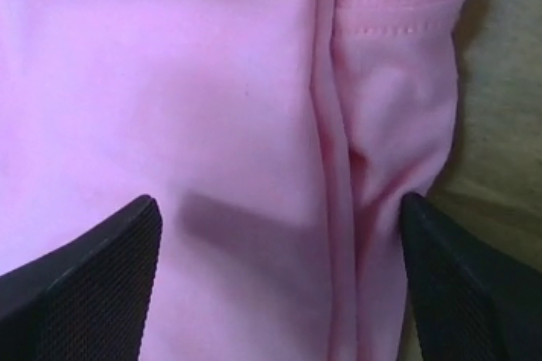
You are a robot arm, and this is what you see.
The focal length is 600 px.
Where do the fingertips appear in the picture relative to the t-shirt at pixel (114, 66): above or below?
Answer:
Below
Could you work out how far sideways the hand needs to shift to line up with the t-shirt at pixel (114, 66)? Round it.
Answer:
Left 2 in
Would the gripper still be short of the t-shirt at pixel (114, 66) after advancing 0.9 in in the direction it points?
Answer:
Yep
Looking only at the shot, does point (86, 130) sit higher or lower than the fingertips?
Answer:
Higher
